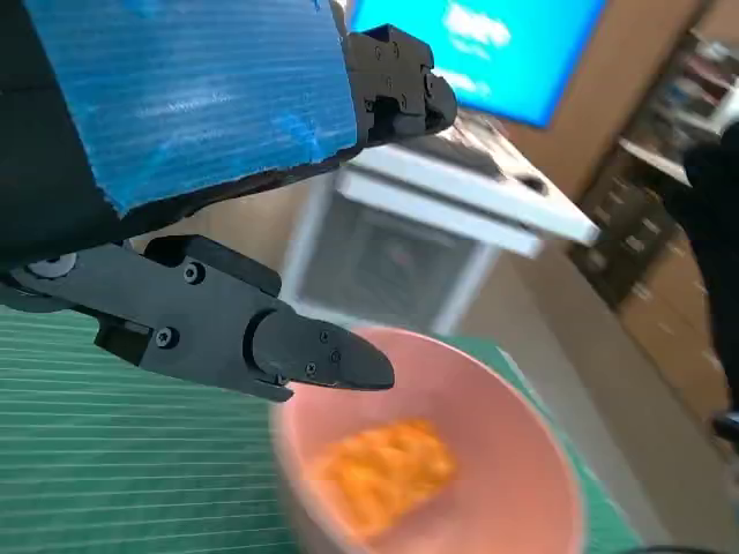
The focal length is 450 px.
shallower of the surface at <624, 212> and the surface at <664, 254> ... the surface at <664, 254>
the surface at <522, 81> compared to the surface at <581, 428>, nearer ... the surface at <522, 81>
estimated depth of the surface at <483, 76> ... 3.8 ft
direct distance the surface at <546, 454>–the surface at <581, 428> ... 5.5 ft
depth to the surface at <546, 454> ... 1.0 ft
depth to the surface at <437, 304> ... 5.2 ft
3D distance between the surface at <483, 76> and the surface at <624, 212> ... 7.4 ft
